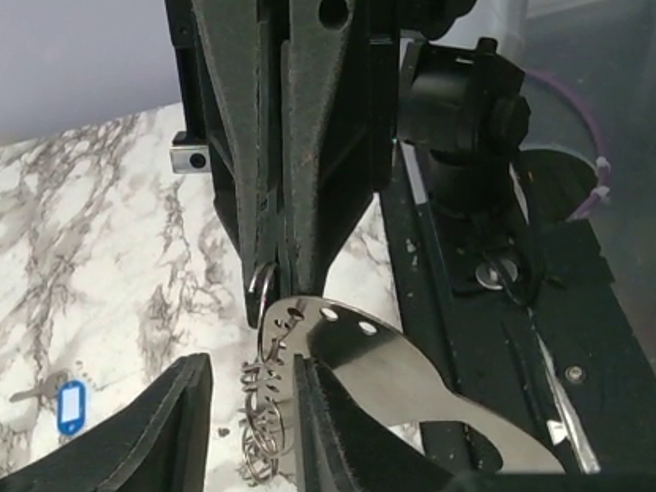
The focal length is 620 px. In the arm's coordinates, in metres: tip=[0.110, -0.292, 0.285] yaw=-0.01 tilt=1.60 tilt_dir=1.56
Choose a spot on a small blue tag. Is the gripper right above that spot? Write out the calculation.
Small blue tag: pixel (71, 399)
Going straight down, the gripper lands at: (255, 381)
Error right in the picture ≈ -0.242 m
Error up in the picture ≈ 0.187 m (measured parallel to the ground, though from here the point appears below the landing spot)
Picture right, in the arm's axes = (cos(yaw), sin(yaw)) = (cos(-0.01), sin(-0.01)) = (1.000, -0.010)
Picture up, in the arm's axes = (-sin(yaw), cos(yaw)) = (0.010, 1.000)
Move = error right × picture right + error up × picture up = -0.242 × (1.000, -0.010) + 0.187 × (0.010, 1.000) = (-0.240, 0.189) m
Target = tip + move = (0.110, -0.292) + (-0.240, 0.189) = (-0.130, -0.103) m
Length of the move = √((-0.240)² + 0.189²) = 0.305 m
Lined up (within 0.02 m)? 0.305 ≥ 0.02, so no
